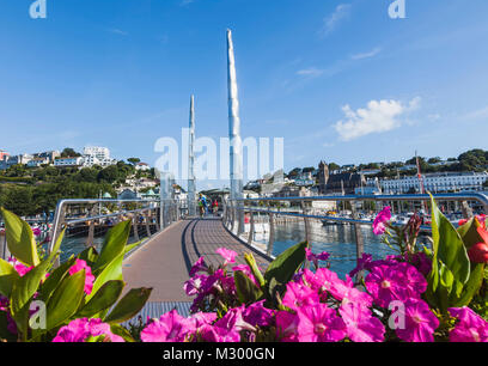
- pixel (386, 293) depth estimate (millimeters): 699
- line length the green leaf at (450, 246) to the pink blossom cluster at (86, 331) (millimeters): 749
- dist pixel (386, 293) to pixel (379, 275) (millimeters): 39
